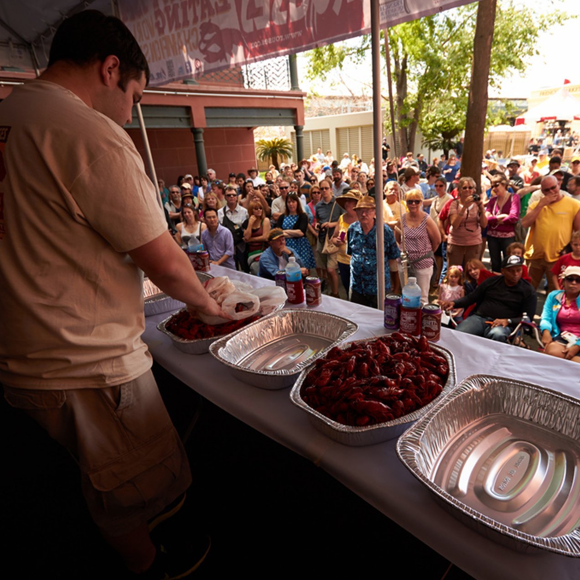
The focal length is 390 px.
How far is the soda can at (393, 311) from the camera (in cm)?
215.8
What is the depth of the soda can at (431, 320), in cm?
201.0
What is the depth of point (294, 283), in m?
2.670
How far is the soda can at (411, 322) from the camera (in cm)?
204.1
